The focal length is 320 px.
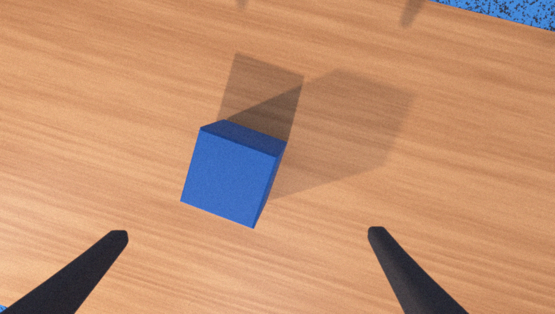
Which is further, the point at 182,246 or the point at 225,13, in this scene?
the point at 182,246

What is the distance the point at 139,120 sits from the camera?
0.650 ft

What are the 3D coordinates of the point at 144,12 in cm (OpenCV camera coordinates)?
(-7.7, -8.3, 18.3)

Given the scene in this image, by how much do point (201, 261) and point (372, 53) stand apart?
0.553 feet

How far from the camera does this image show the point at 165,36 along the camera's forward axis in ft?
0.605

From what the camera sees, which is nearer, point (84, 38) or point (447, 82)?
point (447, 82)

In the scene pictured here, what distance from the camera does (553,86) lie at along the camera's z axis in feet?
0.535

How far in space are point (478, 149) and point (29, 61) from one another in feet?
0.898

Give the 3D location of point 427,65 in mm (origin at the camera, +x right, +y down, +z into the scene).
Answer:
(80, -49, 169)

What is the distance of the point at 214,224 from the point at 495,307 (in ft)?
0.592

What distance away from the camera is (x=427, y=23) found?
0.540ft

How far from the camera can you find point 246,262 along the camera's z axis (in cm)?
20.9

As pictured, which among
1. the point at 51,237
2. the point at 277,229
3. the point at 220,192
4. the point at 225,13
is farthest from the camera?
the point at 51,237

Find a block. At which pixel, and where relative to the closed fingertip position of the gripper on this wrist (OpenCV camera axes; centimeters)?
[232,171], offset (-1.2, -1.9, 4.7)

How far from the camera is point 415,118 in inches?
6.91

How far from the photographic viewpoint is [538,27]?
0.521ft

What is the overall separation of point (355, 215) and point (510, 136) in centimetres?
9.4

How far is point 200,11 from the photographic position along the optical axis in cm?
17.9
